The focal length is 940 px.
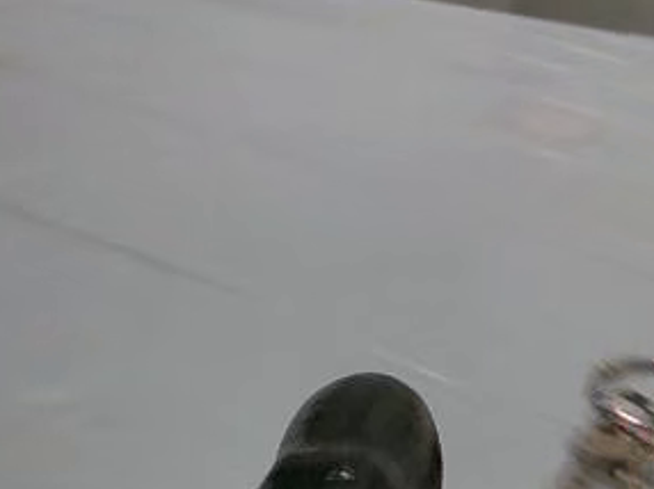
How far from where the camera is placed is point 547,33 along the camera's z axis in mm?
824

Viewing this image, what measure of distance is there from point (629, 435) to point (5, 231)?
190 millimetres

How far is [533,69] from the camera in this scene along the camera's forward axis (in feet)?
2.289

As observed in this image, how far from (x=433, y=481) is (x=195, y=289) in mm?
183

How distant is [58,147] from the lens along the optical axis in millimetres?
369

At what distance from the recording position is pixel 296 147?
413 mm

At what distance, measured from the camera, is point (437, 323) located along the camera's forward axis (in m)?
0.272

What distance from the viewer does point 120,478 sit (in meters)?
0.194

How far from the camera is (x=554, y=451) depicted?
0.213m

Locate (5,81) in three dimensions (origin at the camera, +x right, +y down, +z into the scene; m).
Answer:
(-0.134, -0.068, 0.437)

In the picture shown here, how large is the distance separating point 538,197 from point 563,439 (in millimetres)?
194

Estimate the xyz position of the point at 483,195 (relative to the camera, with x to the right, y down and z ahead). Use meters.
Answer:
(0.065, -0.021, 0.387)

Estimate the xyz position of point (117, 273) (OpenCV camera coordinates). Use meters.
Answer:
(-0.058, 0.009, 0.278)

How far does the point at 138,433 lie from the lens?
20.9 cm

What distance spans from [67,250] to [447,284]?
0.113 metres

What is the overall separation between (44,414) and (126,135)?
19.8cm

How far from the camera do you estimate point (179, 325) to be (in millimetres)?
254

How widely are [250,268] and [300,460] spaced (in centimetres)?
21.4
